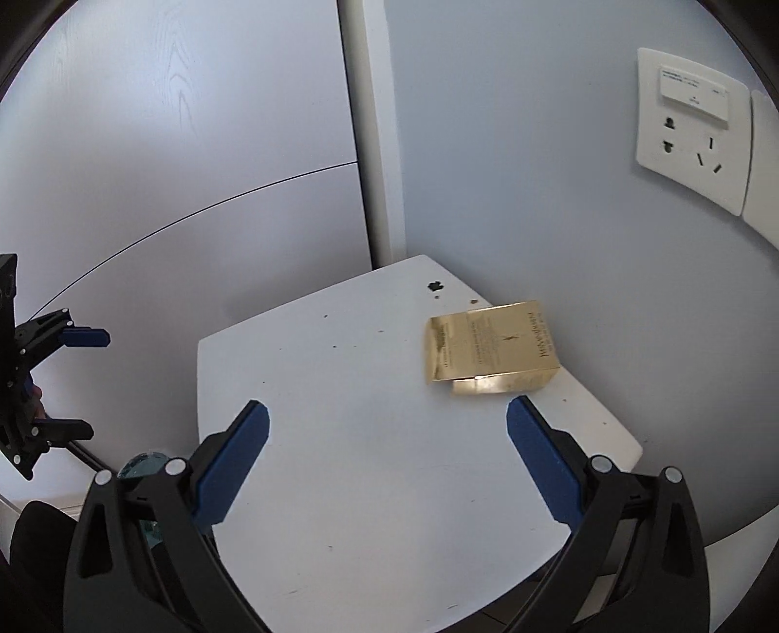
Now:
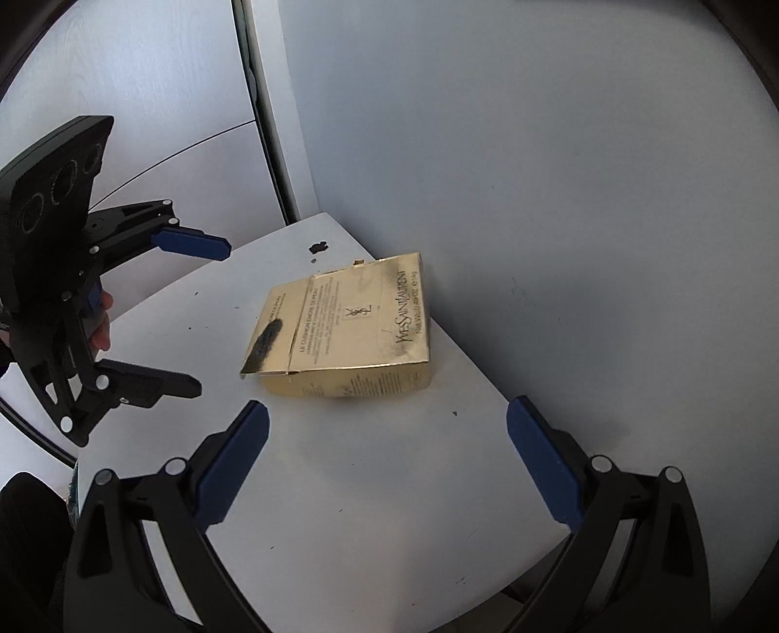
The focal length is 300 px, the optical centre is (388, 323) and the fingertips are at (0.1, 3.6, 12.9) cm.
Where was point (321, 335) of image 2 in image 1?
[490, 353]
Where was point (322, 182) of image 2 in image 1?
[415, 224]
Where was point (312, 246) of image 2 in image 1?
[429, 284]
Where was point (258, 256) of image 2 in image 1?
[380, 289]
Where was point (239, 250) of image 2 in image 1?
[352, 281]
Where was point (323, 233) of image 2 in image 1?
[431, 273]
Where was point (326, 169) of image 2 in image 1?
[424, 213]
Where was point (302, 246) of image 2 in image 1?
[419, 284]
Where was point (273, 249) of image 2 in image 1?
[393, 284]
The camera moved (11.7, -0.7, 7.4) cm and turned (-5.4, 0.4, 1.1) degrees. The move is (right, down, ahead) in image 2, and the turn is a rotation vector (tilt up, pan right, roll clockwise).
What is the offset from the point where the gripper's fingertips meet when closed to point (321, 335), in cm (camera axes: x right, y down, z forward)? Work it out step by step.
Same point in image 1: (490, 353)
Lens distortion: small
With the camera's turn undone = (490, 353) rotated by (5.4, -0.4, -1.1) degrees = (487, 323)
Shift in x = 487 - 321 = 166 px
Pixels from centre = 487 - 388 = 99 px
Depth = (focal length * move right - pixels from centre * move ahead) / shift = (300 * 11.7 - 99 * 7.4) / 166 = (3510 - 732.6) / 166 = 2777.4 / 166 = 16.7 cm
Right of the camera = (x - centre x) * depth / focal length = (321 - 388) * 16.7 / 300 = -3.7 cm
Down from the camera = (y - centre y) * depth / focal length = (335 - 323) * 16.7 / 300 = 0.7 cm
From the fingertips = (right, down, depth) - fingertips = (-3.7, 0.7, 16.7) - (0.1, 3.6, 12.9) = (-3.8, -2.9, 3.8) cm
If I closed now, would that point be between the fingertips? no
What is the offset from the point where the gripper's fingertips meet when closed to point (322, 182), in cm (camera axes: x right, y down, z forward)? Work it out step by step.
Same point in image 1: (415, 224)
Lens distortion: too large to triangulate
Estimated depth ~ 30.1 cm
Right of the camera ~ -7.4 cm
Down from the camera ~ -15.7 cm
From the fingertips = (right, down, depth) - fingertips = (-7.4, -15.7, 30.1) - (0.1, 3.6, 12.9) = (-7.5, -19.3, 17.2) cm
If I closed now, would that point be between the fingertips? no
